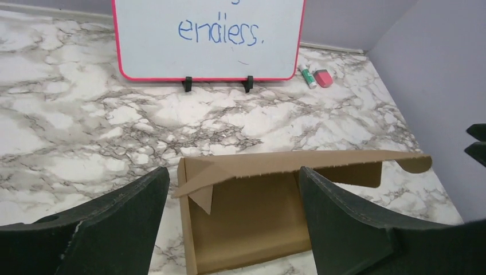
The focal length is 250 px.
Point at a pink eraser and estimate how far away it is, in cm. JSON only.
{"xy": [322, 77], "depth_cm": 72.9}
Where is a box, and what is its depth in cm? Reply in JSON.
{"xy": [243, 215], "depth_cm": 46.6}
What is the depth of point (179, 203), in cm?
43.7
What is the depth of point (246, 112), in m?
0.589
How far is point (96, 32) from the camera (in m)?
0.542
